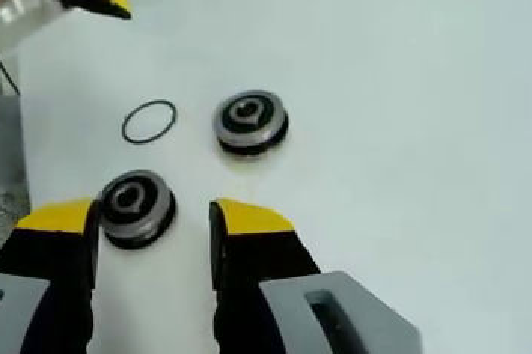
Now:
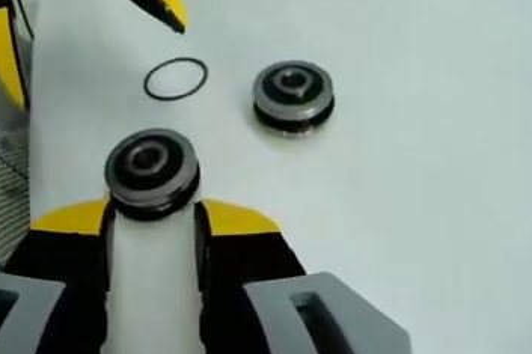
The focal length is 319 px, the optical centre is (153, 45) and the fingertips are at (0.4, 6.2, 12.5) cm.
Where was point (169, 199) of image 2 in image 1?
[150, 229]
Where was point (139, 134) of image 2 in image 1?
[120, 178]
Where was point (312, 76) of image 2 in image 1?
[263, 102]
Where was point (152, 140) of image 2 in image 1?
[131, 181]
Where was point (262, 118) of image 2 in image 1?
[226, 147]
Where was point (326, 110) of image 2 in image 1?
[281, 130]
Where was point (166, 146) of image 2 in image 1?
[143, 185]
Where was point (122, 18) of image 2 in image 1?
[99, 67]
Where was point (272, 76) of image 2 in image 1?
[228, 109]
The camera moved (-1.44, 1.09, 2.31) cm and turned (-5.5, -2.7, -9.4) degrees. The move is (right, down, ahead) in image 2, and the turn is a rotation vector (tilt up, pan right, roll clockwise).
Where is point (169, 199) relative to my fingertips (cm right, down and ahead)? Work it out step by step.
Same point in image 1: (150, 229)
Lens distortion: too large to triangulate
Depth by eye ≈ 11.8 cm
Right of the camera ≈ 0.6 cm
Down from the camera ≈ 6.2 cm
From the fingertips = (right, down, depth) - fingertips = (0.6, 6.2, 11.8) - (0.4, 6.2, 12.5) = (0.2, 0.0, -0.7) cm
Would the fingertips close on that exact spot? yes
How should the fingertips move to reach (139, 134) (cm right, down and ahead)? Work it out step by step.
Same point in image 1: (120, 178)
Lens distortion: too large to triangulate
Depth by eye ≈ 14.9 cm
Right of the camera ≈ -0.7 cm
Down from the camera ≈ 4.3 cm
From the fingertips = (right, down, depth) - fingertips = (-0.7, 4.3, 14.9) - (0.4, 6.2, 12.5) = (-1.1, -1.9, 2.4) cm
Would the fingertips close on that exact spot? no
